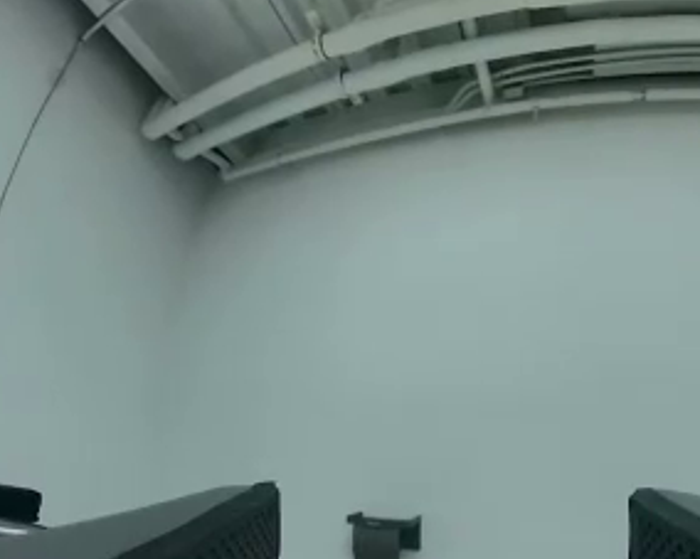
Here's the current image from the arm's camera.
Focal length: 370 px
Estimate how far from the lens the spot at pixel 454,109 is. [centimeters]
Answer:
142 cm
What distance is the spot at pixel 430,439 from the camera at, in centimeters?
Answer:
97 cm
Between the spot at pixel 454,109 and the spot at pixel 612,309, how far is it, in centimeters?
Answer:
101 cm
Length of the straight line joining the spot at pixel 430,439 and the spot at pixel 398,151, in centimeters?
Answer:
118 cm
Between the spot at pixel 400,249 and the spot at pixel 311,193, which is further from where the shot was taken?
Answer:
the spot at pixel 311,193
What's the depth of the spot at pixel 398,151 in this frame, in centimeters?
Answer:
157 cm
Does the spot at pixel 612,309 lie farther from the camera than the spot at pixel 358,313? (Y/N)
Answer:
N
